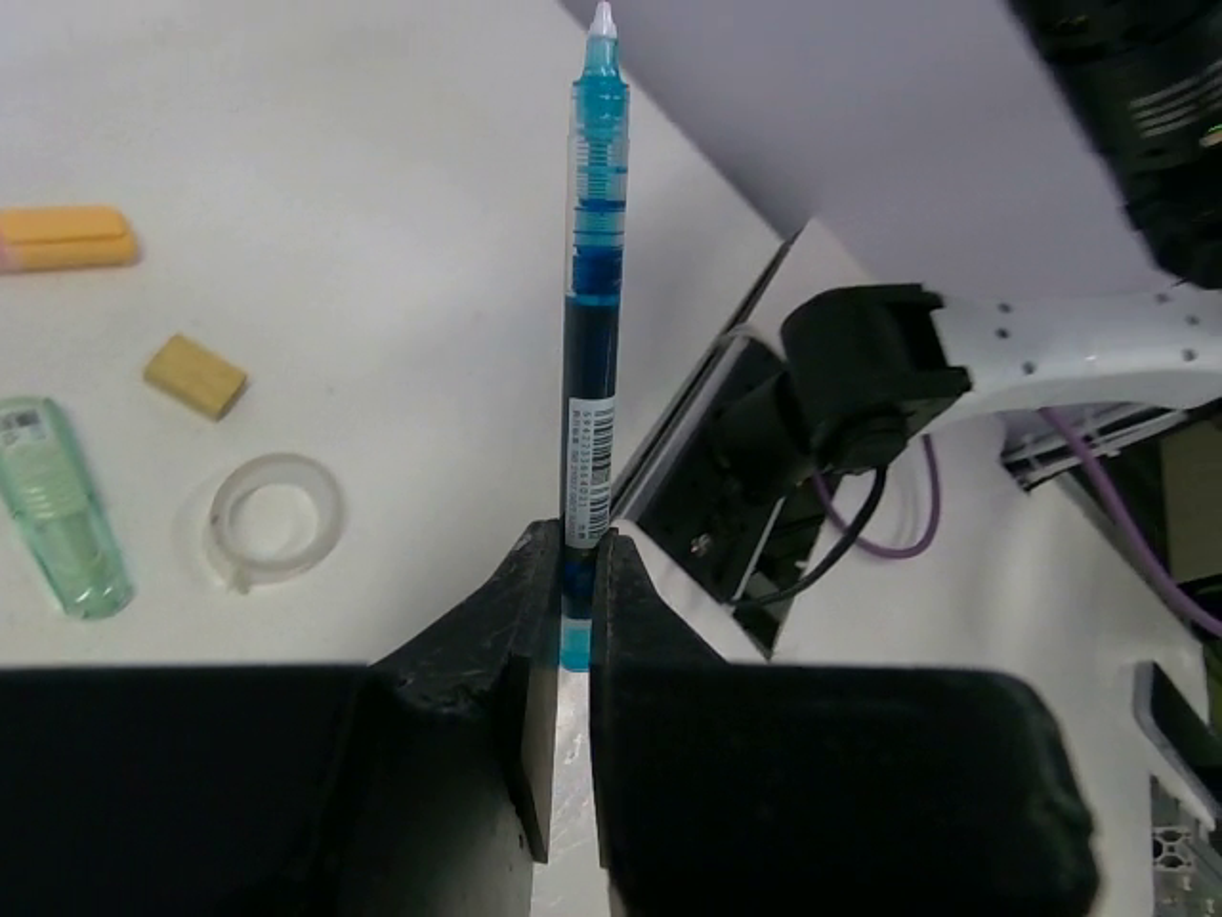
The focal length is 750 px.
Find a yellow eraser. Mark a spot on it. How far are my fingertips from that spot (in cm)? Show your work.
Where the fingertips would meet: pixel (580, 549), depth ~ 14.9 cm
Yellow eraser: pixel (184, 371), depth ~ 30.3 cm
Forward = object depth - fingertip depth = 30.3 - 14.9 = 15.4 cm
Right of the fingertips ~ -16.7 cm
Down from the fingertips ~ -5.5 cm
Total distance = sqrt(forward**2 + right**2 + down**2) = sqrt(15.4**2 + (-16.7)**2 + (-5.5)**2) = 23.4 cm
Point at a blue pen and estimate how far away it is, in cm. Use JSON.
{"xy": [600, 90], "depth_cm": 11.0}
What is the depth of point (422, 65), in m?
0.470
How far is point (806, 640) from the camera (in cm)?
45.5
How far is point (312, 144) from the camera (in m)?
0.398
